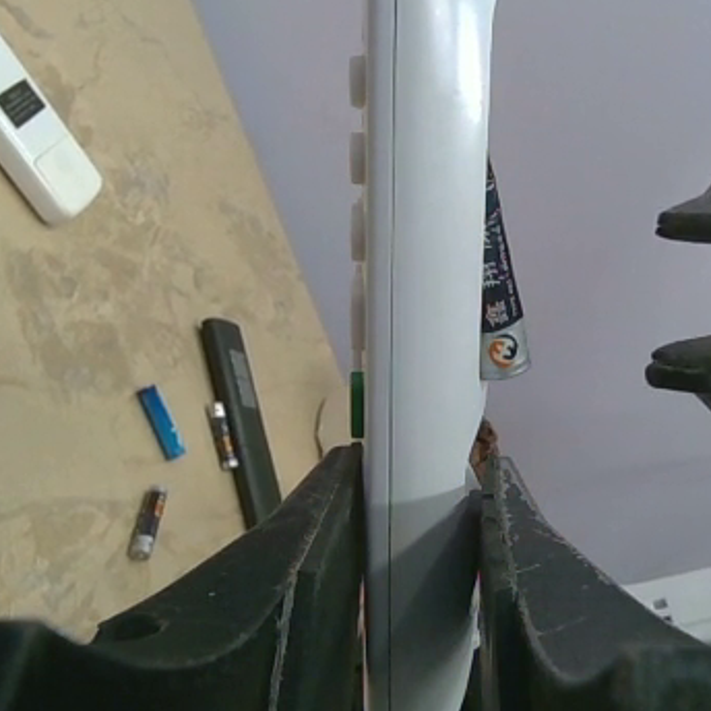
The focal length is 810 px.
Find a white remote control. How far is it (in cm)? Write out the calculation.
Pixel: (422, 145)
Opposite edges: (352, 325), (480, 329)
Size in pixels = sqrt((480 - 352)^2 + (329 - 325)^2) = 128 px
Actual size ≈ 1.9 cm
Depth = focal length * actual size / size in pixels = 810 * 1.9 / 128 = 12.0 cm
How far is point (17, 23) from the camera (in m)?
0.466
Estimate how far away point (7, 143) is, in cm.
39.6
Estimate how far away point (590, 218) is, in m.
0.766
